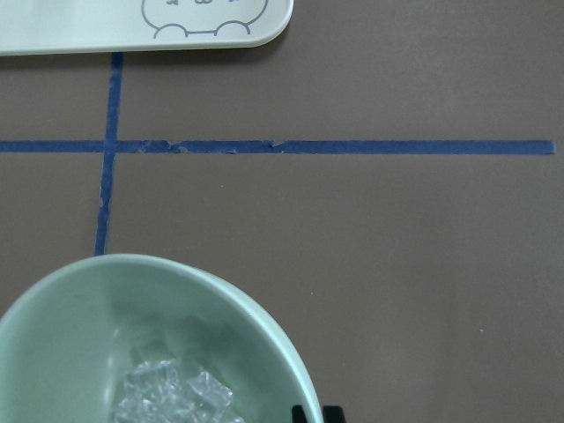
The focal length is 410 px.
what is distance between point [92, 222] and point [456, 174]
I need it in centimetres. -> Looks like 27.5 cm.
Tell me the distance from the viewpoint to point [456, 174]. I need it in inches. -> Around 11.3 in.
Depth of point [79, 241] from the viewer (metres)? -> The depth is 0.319 m.
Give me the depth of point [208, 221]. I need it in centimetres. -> It's roughly 30.7 cm from the lens.
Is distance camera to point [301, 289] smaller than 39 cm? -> yes
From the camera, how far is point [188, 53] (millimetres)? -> About 324 mm.
